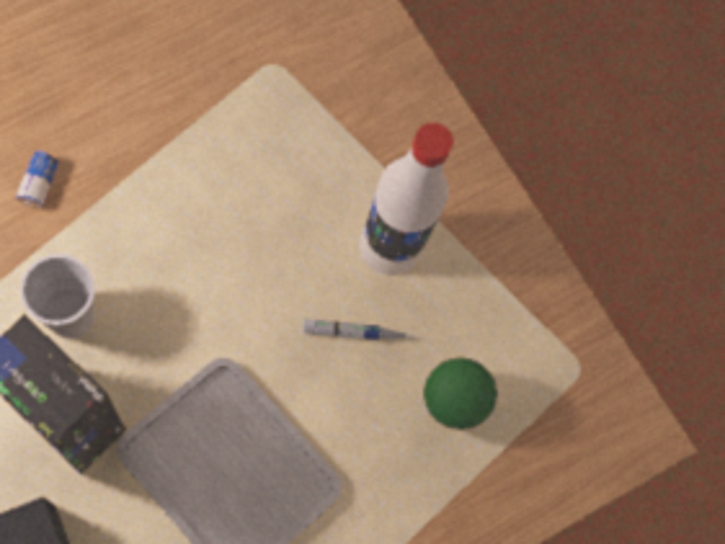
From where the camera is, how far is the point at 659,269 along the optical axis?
2.000 meters

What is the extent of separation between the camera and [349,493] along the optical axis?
0.973 meters

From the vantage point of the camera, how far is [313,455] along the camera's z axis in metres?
0.969

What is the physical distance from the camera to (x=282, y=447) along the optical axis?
97.6 cm

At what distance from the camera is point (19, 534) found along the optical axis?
860 millimetres

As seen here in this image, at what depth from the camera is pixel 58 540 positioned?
862 millimetres

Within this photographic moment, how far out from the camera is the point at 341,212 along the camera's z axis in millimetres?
1063

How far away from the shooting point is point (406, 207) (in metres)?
0.906

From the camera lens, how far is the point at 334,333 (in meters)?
1.009
